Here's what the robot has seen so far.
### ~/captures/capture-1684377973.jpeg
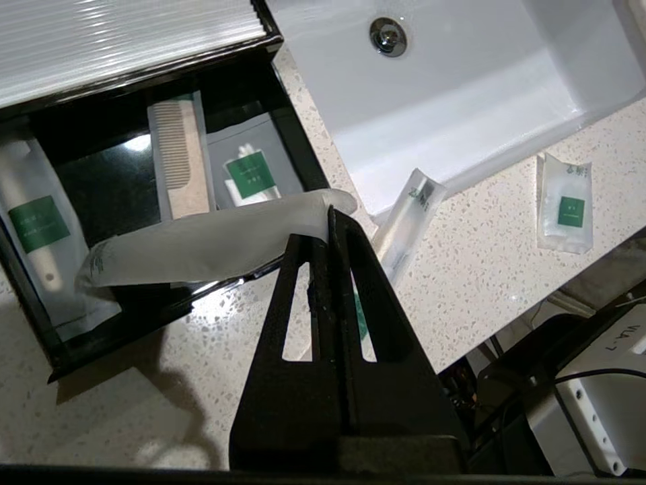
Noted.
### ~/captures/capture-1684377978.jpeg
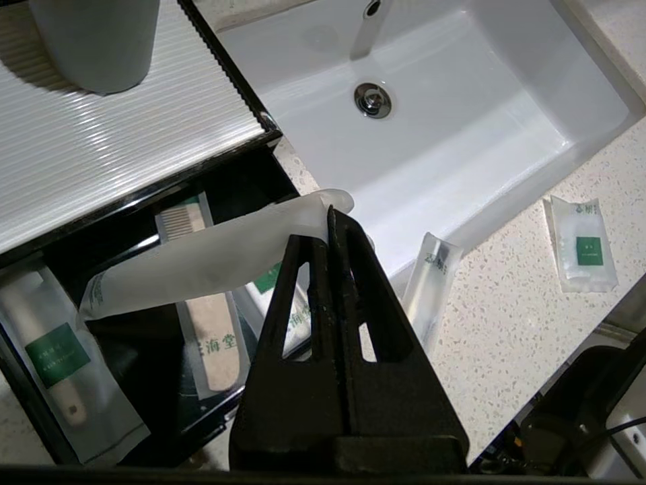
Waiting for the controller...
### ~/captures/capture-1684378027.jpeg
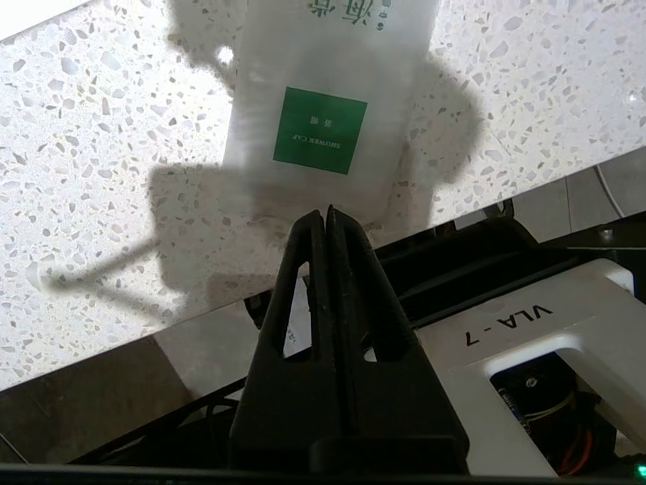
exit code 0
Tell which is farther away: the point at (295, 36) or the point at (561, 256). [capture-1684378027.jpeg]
the point at (561, 256)
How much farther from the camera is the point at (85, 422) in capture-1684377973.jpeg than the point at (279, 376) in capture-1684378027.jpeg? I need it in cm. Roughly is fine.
19 centimeters
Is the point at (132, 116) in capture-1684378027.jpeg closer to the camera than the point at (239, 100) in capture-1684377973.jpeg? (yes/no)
yes
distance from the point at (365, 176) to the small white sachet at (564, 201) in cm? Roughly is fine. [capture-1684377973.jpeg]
21 centimeters
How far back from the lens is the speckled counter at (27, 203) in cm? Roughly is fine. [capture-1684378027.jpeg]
16 centimeters
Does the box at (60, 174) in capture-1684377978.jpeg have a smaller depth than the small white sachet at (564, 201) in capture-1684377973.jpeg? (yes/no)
yes
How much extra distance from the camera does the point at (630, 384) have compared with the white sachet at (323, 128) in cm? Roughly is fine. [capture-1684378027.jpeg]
9 centimeters
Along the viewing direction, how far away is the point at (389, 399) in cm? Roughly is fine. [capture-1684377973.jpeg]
8 centimeters
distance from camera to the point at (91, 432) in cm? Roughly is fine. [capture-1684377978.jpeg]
24 centimeters
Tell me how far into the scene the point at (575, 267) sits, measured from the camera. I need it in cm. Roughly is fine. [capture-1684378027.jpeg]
34 centimeters
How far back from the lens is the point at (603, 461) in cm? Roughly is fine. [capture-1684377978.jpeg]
47 centimeters
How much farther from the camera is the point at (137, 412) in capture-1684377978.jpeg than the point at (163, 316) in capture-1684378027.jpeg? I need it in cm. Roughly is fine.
6 centimeters
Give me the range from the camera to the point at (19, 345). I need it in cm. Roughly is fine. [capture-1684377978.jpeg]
24 centimeters
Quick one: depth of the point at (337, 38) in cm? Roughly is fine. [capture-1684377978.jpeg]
56 centimeters
